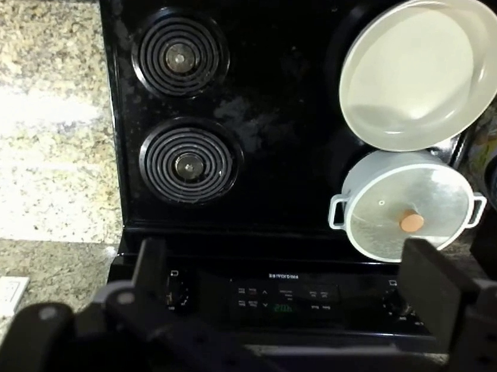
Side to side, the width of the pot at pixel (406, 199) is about 25.8 centimeters.
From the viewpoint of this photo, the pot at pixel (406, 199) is 87.3 centimeters away.
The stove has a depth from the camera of 93.0 centimeters.
